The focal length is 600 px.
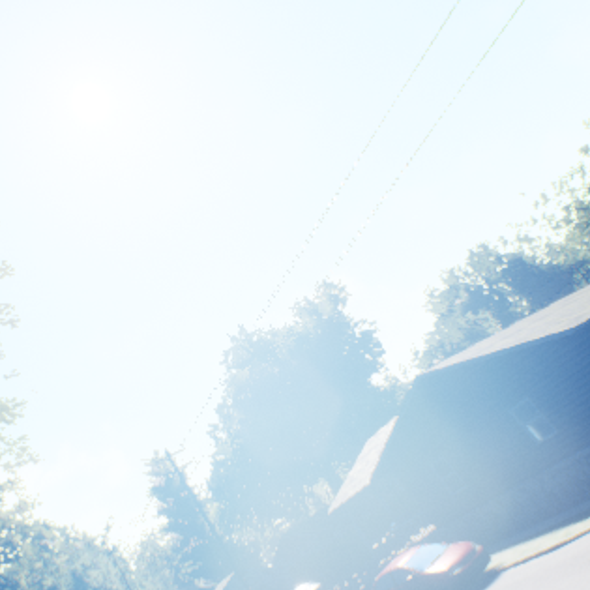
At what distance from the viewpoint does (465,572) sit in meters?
17.4

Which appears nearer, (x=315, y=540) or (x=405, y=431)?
(x=405, y=431)

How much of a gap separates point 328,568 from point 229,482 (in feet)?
67.5

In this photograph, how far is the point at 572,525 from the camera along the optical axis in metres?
16.8

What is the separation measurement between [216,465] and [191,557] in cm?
1155

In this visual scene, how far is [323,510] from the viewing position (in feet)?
237

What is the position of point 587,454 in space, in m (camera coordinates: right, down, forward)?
(10.07, 5.72, 21.48)

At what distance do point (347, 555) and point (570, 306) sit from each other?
38.1m

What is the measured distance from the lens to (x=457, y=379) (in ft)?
80.1

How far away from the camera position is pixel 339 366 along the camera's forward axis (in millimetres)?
75054

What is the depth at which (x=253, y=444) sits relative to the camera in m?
76.5

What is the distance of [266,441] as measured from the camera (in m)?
74.0

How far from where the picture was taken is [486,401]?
23.7 m

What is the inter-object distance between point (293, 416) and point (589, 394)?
58.6 m

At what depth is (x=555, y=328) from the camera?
71.2ft

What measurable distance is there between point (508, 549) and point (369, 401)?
55076mm

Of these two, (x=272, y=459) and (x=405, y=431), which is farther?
(x=272, y=459)

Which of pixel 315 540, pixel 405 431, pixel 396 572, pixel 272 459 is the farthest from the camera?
pixel 272 459

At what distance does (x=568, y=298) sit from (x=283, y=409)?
50.3m

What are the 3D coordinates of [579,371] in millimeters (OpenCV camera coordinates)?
(9540, 2783, 21143)

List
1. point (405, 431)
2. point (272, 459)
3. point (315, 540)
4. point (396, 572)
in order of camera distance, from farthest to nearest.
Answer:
point (272, 459) → point (315, 540) → point (405, 431) → point (396, 572)

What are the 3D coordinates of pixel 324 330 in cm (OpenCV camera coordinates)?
(358, 528, 7994)
